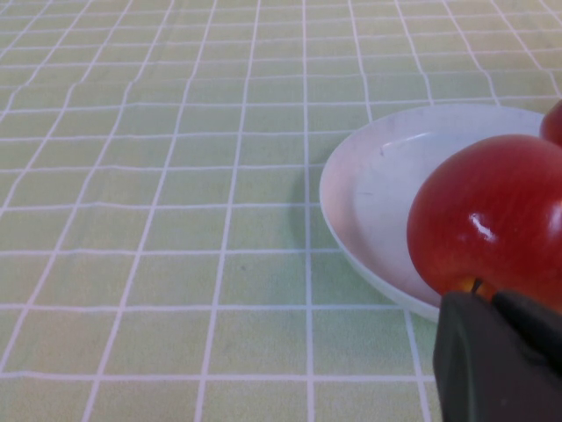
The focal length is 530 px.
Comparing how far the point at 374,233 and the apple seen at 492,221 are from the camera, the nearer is the apple seen at 492,221.
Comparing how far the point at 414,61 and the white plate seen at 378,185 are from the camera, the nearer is the white plate seen at 378,185.
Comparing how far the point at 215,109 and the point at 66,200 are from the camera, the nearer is the point at 66,200.
